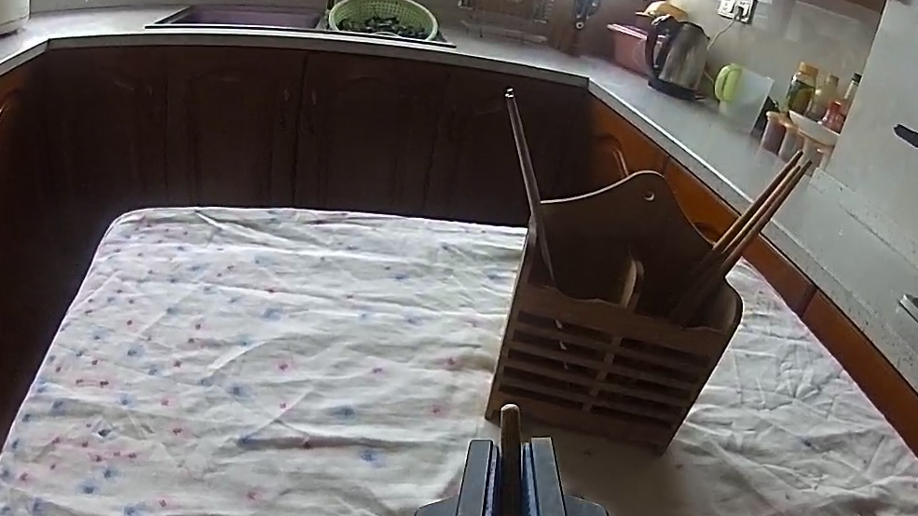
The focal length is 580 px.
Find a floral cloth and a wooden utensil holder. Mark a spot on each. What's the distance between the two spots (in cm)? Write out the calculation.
Floral cloth: at (249, 401), depth ≈ 36.9 cm
Wooden utensil holder: at (590, 350), depth ≈ 37.7 cm
Difference in the image plane ≈ 23.6 cm
Depth difference = 37.7 − 36.9 = 0.8 cm
Total distance = √(difference in the image plane² + depth difference²) = √(23.6² + 0.8²) = 23.6 cm
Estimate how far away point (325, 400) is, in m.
0.390
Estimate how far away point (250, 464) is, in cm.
32.7
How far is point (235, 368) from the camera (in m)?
0.391
